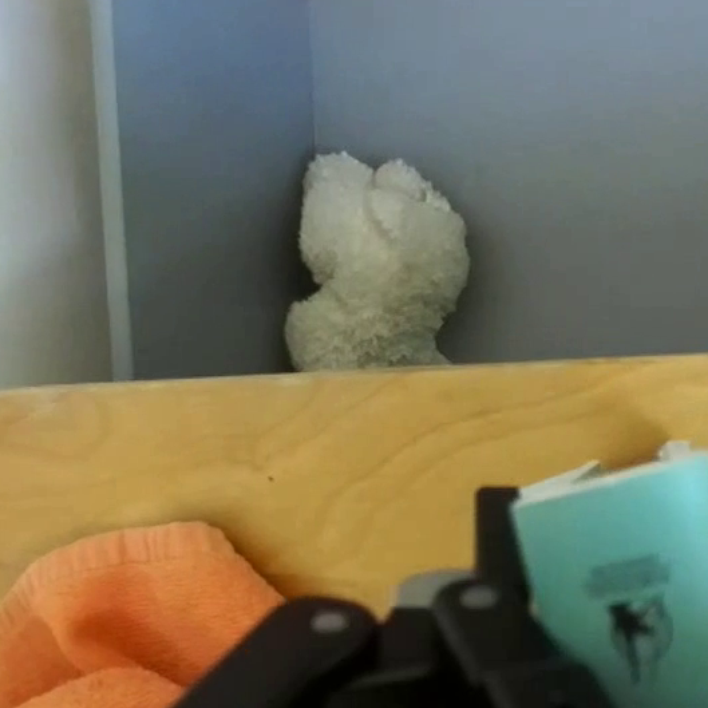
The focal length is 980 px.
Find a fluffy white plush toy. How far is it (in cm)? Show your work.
Pixel: (378, 265)
Endpoints: (300, 258), (467, 279)
Size in pixels = sqrt((467 - 300)**2 + (279 - 258)**2) = 168 px
True size ~ 8.8 cm
Distance from the camera = focal length * true size / size in pixels = 980 * 8.8 / 168 = 51.3 cm
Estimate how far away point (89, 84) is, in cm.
54.5
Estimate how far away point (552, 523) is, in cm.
13.7
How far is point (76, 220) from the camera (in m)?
0.539
